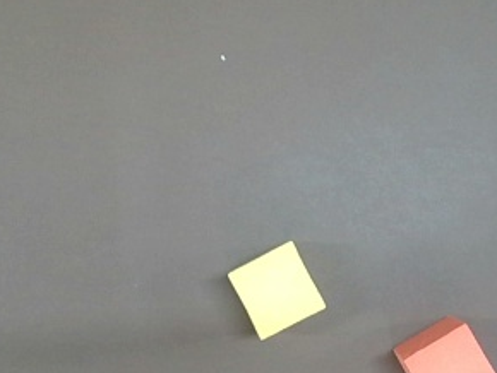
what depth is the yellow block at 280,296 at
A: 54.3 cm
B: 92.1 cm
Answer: A
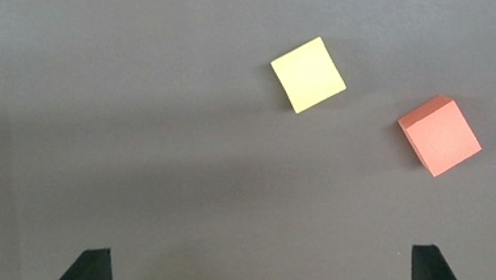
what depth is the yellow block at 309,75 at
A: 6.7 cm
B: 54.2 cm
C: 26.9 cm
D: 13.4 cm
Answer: B
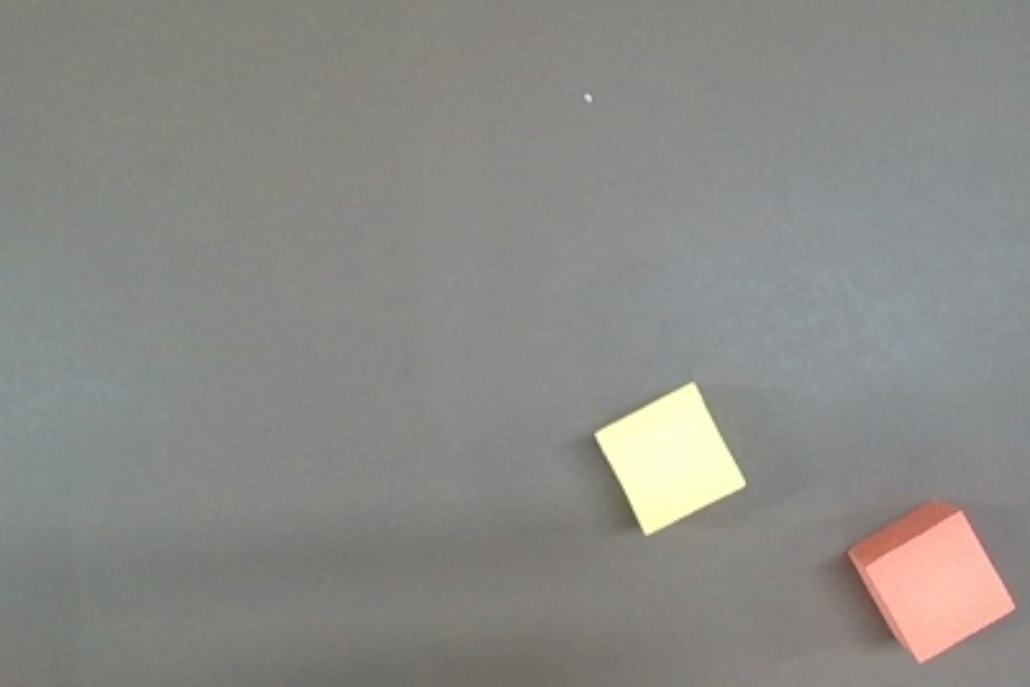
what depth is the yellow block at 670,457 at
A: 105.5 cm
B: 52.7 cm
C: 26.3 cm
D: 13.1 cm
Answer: B
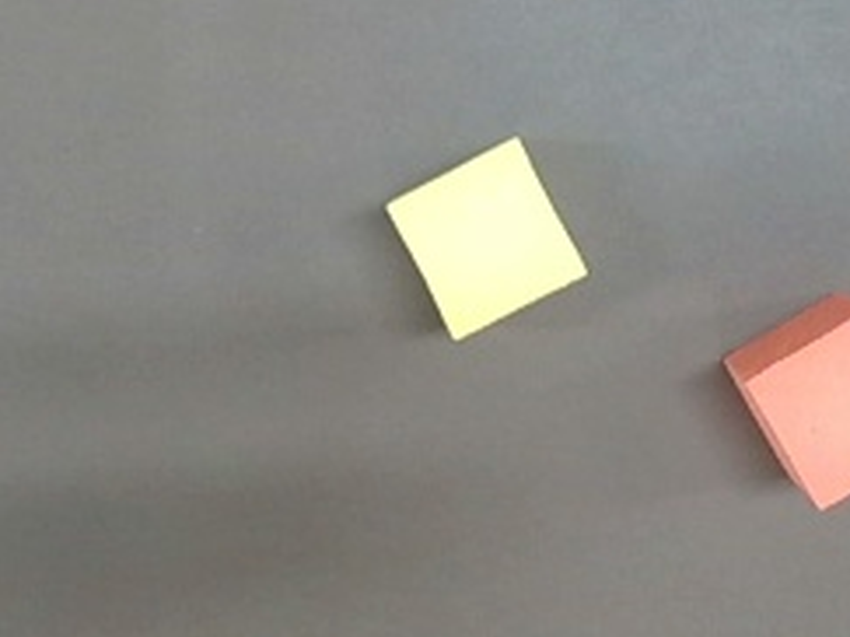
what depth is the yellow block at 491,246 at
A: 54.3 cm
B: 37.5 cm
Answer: A
